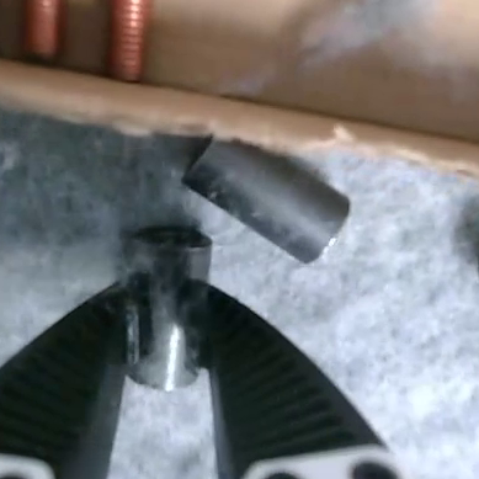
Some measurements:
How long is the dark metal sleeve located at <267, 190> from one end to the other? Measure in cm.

The physical length of the dark metal sleeve located at <267, 190> comes to roughly 3.2 cm.

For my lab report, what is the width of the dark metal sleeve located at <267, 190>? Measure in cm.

The dark metal sleeve located at <267, 190> is approximately 1.6 cm in width.

